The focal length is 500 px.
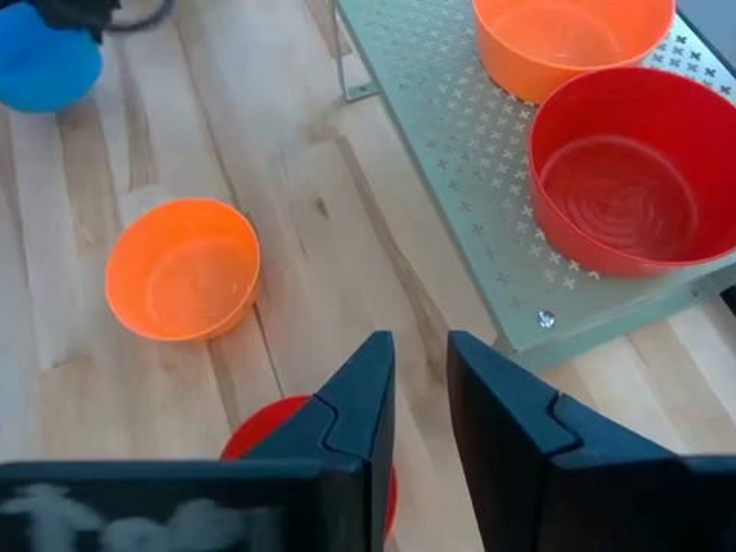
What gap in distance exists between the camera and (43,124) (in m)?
0.511

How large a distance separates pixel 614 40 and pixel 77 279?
18.18 inches

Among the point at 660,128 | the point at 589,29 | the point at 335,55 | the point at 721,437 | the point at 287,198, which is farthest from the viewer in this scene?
the point at 335,55

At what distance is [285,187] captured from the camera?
466mm

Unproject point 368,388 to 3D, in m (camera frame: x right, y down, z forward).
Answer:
(0.000, 0.017, 0.077)

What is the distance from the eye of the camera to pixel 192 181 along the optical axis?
47.4 cm

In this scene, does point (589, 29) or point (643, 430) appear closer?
point (589, 29)

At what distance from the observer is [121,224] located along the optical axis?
1.508 ft

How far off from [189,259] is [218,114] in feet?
0.540

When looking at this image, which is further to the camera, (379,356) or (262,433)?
(262,433)

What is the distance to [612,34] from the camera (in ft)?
1.078

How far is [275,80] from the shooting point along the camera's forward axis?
51.9 cm

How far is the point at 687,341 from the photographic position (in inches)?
15.43

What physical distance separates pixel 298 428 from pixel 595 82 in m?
0.278

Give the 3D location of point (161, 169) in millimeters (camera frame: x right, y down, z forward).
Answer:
(-197, -102, 482)

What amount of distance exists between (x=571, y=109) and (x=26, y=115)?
0.528 metres

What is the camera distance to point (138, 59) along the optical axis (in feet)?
1.777
